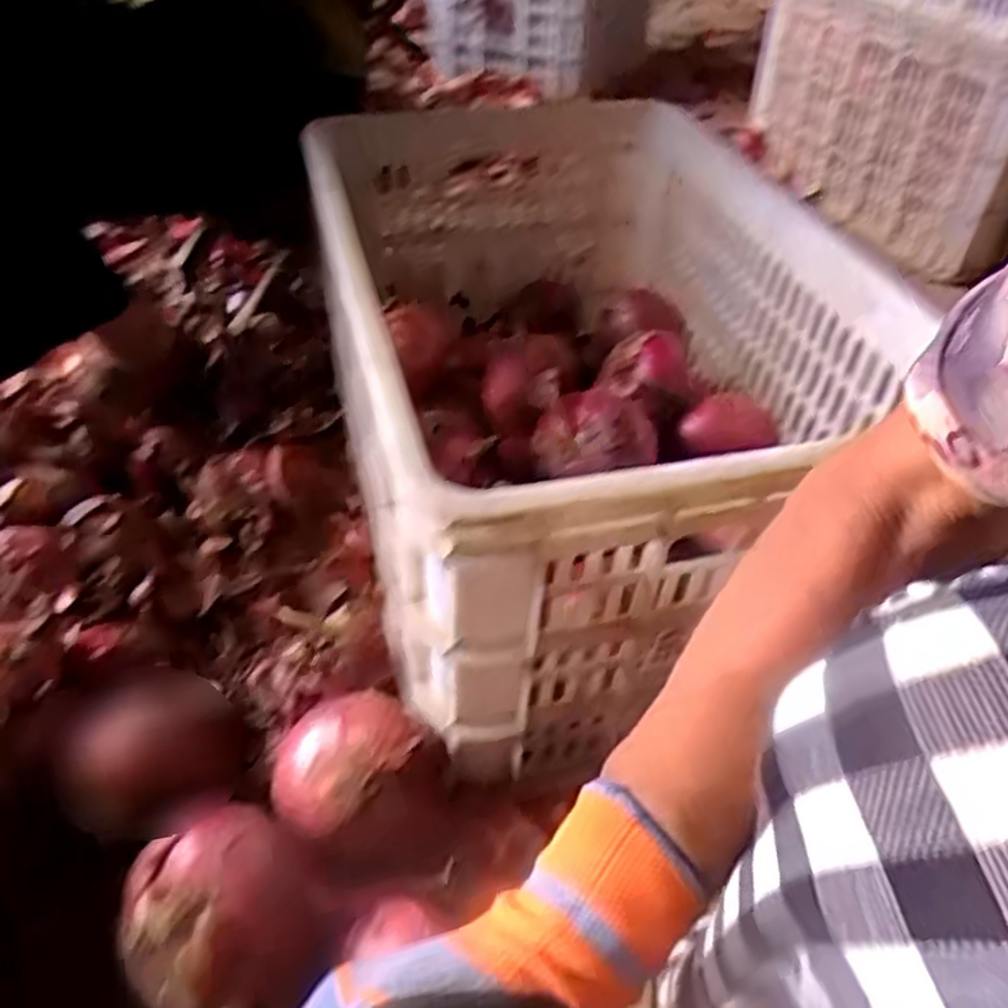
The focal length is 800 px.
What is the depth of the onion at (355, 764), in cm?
50.4
